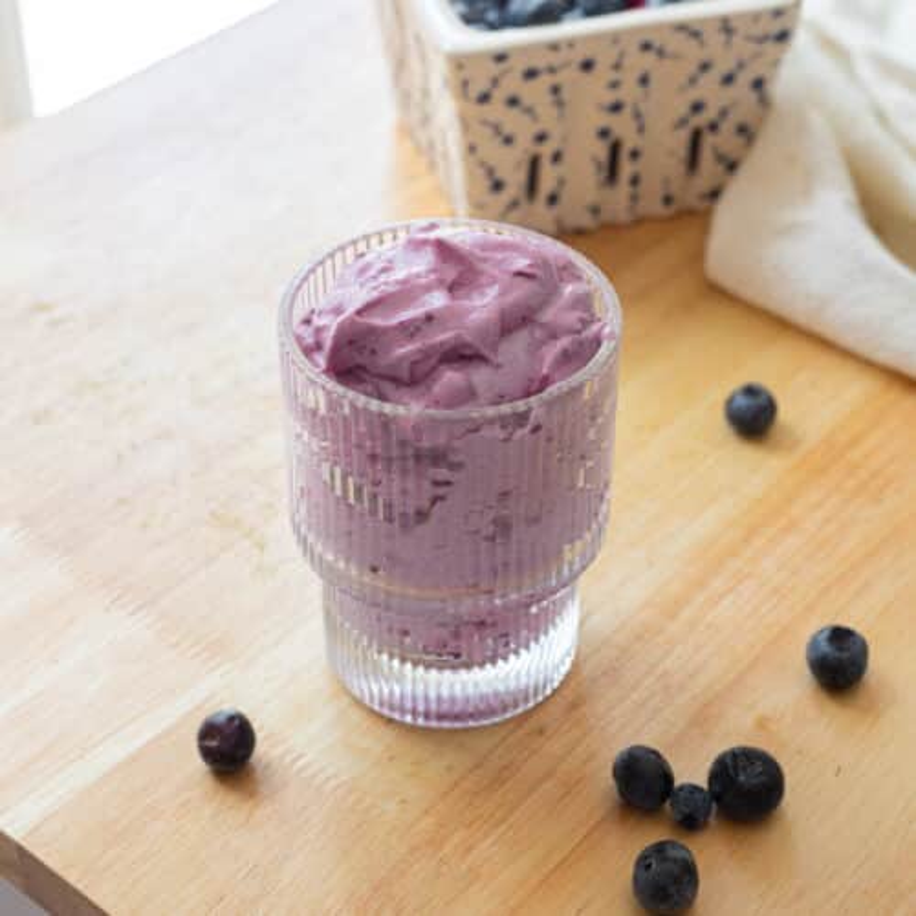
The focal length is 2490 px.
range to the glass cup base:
61.4 centimeters
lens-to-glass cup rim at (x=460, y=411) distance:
55.5 centimeters
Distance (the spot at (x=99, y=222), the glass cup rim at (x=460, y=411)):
28.2 centimeters
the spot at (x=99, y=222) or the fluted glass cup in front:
The fluted glass cup
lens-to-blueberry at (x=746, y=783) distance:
59.6 centimeters
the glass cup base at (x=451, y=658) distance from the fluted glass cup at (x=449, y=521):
5.5 centimeters
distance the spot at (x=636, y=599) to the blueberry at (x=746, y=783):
7.9 centimeters
